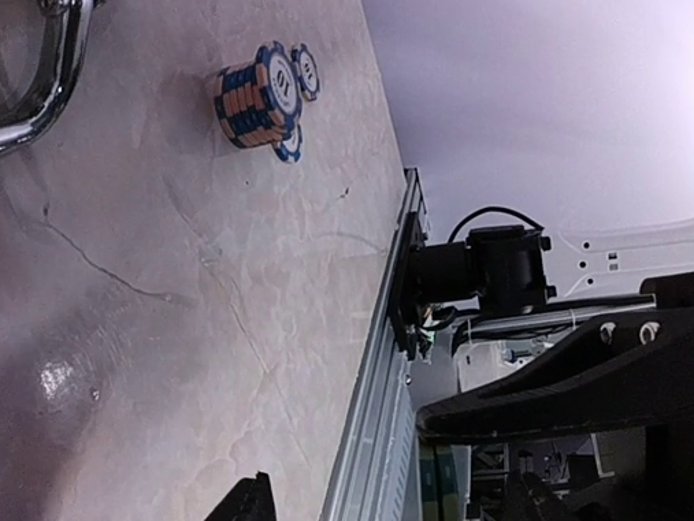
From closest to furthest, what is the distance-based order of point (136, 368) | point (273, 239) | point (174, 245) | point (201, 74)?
point (136, 368), point (174, 245), point (201, 74), point (273, 239)

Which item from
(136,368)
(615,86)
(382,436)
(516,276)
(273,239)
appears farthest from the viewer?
(615,86)

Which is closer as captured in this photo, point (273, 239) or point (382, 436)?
point (273, 239)

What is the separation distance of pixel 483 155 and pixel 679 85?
0.30 meters

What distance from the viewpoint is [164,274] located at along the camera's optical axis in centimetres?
15.3

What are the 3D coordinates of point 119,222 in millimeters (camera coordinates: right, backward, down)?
(-69, -136, -11)

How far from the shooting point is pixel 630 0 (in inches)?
18.55

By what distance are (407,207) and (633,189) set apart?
13.98 inches

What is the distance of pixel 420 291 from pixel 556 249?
145 mm

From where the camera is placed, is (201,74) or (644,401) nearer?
(644,401)

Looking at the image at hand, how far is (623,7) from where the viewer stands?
479 mm

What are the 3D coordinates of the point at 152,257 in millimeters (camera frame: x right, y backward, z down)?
(-63, -149, -1)

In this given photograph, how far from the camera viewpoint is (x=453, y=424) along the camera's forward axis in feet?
0.33

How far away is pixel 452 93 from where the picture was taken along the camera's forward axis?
59.8 cm

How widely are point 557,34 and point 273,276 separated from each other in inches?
20.02

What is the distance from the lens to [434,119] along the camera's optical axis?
625mm

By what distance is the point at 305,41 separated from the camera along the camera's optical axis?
310mm

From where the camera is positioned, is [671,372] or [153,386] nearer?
[671,372]

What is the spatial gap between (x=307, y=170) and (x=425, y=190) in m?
0.43

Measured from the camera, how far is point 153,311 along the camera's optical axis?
146 mm

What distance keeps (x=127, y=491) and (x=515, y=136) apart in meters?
0.62

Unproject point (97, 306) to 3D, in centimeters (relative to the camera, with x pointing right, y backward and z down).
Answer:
(-7.0, -12.3, 1.3)

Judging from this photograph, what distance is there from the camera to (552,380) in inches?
4.73
